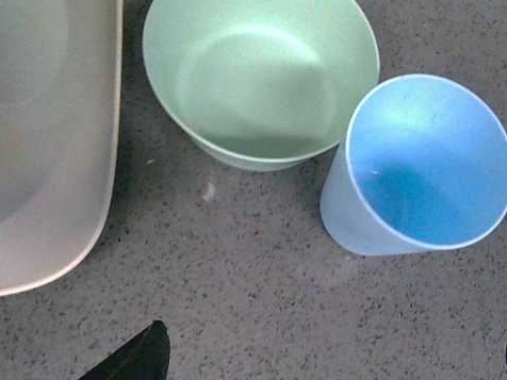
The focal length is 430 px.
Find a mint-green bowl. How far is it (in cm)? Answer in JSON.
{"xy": [262, 72], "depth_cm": 25.7}
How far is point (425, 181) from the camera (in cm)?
23.4
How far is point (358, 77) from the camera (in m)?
0.233
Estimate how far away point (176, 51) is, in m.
0.226
